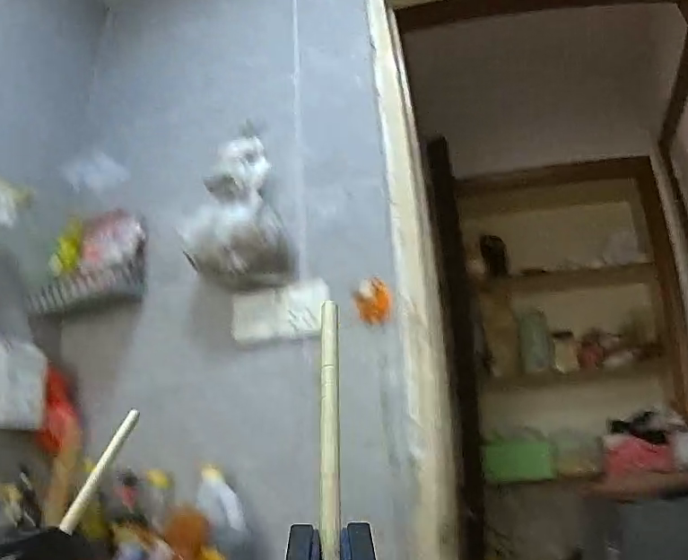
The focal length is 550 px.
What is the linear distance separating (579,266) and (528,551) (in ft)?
3.64

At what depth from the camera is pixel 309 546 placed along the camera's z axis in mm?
102

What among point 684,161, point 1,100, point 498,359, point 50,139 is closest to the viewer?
point 1,100

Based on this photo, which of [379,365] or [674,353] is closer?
[379,365]

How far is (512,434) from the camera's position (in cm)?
197.6

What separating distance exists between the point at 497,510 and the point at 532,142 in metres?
1.47

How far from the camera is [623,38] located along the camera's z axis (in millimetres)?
1621

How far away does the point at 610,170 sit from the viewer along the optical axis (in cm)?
202.2

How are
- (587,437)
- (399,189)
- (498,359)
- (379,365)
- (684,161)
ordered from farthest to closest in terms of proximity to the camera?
(498,359), (587,437), (684,161), (399,189), (379,365)

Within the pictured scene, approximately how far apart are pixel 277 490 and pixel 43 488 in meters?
0.45

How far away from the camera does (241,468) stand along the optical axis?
34.31 inches

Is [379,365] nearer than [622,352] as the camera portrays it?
Yes

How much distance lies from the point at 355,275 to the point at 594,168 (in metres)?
1.58

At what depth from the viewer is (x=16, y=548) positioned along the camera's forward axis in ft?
0.44

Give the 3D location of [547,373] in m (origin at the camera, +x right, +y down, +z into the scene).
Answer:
(0.766, 0.326, 1.953)

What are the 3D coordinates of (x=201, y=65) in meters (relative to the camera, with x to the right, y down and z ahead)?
(-0.318, -0.510, 1.192)

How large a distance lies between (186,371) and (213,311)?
119mm

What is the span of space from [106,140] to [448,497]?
3.608 ft

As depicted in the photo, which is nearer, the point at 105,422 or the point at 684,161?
the point at 105,422

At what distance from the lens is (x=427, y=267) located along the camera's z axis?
90.4 cm

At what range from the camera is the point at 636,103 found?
6.335 feet

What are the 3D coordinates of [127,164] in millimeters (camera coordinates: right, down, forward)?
(-482, -280, 1178)

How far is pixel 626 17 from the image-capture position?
4.962ft
